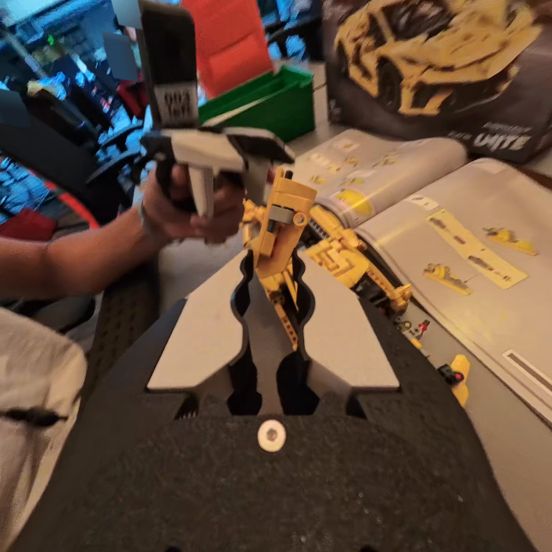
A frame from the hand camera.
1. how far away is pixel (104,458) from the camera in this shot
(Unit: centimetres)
Approximately 4.9 cm.
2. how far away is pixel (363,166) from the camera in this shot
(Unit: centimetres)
Approximately 38.2 cm.
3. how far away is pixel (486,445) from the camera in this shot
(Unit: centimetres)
Approximately 16.2 cm.
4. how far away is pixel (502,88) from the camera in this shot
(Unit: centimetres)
Approximately 27.3 cm.
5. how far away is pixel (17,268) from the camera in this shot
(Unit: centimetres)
Approximately 32.2 cm.
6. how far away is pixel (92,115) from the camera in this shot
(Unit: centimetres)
Approximately 327.4 cm.
